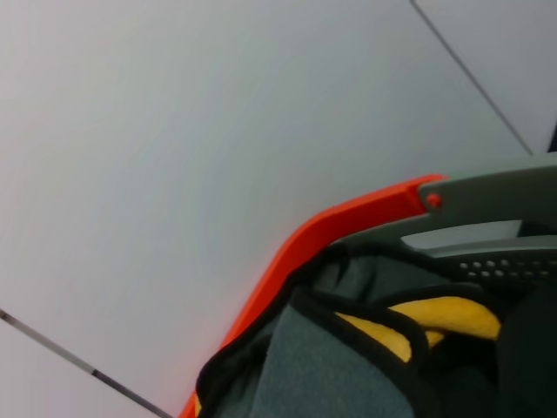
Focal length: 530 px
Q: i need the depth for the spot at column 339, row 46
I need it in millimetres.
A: ~496 millimetres
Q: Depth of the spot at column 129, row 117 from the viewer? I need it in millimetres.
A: ~419 millimetres
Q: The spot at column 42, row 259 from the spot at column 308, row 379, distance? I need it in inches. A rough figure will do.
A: ~9 inches
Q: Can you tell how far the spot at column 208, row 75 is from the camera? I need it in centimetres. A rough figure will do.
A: ~45 centimetres
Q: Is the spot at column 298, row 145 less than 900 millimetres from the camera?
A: yes
